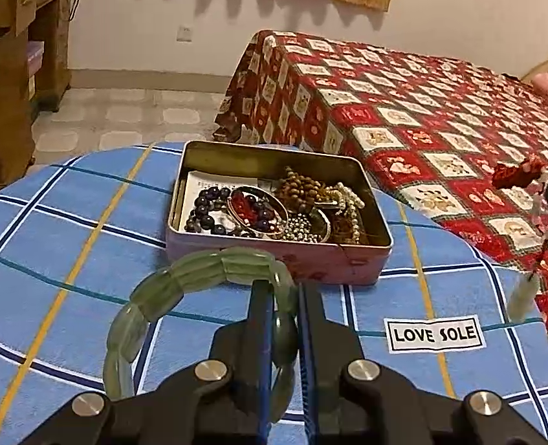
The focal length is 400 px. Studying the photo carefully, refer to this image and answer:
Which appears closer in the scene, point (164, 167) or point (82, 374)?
point (82, 374)

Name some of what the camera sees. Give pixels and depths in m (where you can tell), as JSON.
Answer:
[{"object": "tabletop", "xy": [17, 263], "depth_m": 0.289}, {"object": "green jade bracelet", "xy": [160, 293]}]

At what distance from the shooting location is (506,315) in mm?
335

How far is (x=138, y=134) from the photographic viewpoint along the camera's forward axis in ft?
5.684

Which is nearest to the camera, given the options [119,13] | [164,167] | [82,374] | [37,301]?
[82,374]

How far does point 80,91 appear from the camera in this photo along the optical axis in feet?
6.494

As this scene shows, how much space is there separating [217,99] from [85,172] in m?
1.912

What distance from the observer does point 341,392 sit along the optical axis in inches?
3.06

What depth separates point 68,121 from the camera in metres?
1.700

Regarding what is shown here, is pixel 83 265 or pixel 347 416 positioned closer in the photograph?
pixel 347 416

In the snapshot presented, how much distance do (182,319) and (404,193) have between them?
1.293ft

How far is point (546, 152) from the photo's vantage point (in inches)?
34.26

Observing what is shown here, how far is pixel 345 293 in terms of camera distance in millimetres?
357

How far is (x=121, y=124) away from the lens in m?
1.778

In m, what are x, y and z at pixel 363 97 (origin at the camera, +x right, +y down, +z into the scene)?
(0.203, -0.278, 0.850)

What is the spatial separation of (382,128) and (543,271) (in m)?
0.414

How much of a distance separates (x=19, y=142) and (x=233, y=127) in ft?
2.882

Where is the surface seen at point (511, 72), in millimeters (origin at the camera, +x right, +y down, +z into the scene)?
(1635, -1003, 2239)
